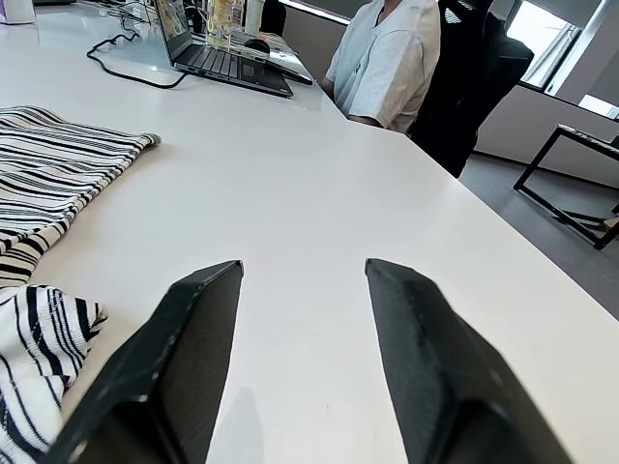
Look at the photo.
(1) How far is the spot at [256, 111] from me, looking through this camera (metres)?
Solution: The depth is 0.498 metres.
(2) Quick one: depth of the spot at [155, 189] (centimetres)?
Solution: Close to 25.4 centimetres.
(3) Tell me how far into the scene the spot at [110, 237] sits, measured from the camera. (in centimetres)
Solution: 19.9 centimetres from the camera.
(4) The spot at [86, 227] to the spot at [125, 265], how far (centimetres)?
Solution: They're about 4.6 centimetres apart.
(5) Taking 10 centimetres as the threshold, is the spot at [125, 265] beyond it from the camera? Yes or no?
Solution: Yes.
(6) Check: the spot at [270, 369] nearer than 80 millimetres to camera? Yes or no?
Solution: No.
